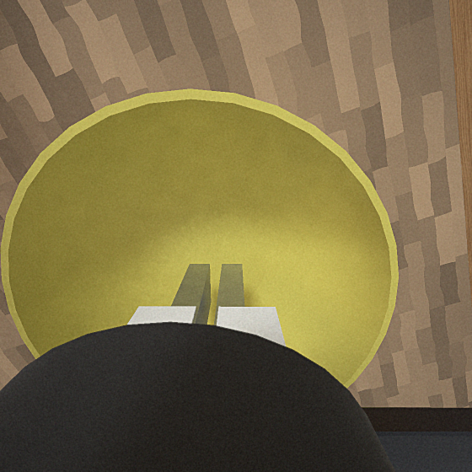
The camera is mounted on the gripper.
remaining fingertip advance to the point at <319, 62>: 1.0 inches
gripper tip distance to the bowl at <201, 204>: 1.8 inches
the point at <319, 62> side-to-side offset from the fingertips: 2.1 inches right
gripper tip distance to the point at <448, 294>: 6.2 inches
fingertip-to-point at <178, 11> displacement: 0.7 inches left, then 5.1 inches up, then 1.0 inches forward
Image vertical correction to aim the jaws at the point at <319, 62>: up
